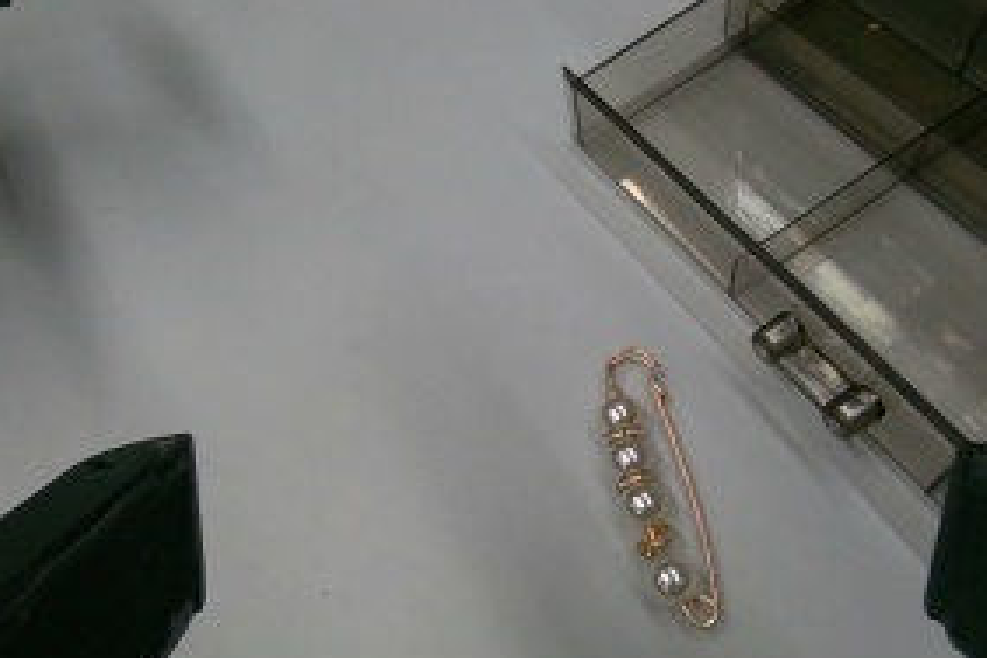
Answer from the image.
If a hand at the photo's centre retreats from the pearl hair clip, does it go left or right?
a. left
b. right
a

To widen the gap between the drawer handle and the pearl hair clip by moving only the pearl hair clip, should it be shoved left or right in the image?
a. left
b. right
a

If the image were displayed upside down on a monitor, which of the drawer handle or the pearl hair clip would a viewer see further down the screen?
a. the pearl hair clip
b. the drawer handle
b

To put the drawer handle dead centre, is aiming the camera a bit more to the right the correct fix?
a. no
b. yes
b

